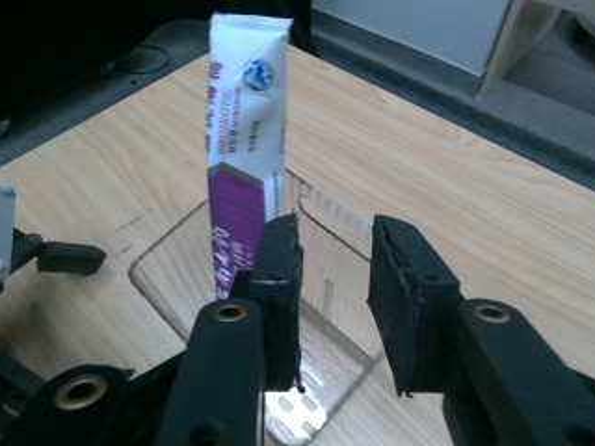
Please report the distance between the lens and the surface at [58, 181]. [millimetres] 363 mm
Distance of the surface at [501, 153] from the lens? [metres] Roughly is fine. 0.37 m
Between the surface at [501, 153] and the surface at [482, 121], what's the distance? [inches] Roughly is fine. 40 in
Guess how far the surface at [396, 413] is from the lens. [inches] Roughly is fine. 10 in
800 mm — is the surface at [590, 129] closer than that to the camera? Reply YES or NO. NO
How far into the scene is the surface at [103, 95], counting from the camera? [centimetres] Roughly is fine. 142 cm
